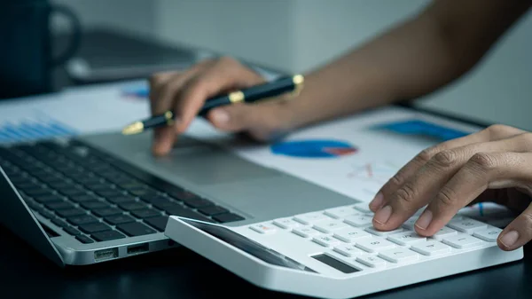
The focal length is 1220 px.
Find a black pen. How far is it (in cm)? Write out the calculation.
Location: (225, 99)
Opposite edges: (122, 131), (303, 80)
Span in the image = √((303 − 122)² + (131 − 80)²) = 188 px
True span ≈ 13.0 cm
Depth = focal length × true span ÷ span in the image = 1220 × 13.0 ÷ 188 = 84.4 cm
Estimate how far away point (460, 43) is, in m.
0.940
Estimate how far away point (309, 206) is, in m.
0.678
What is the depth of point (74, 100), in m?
0.968
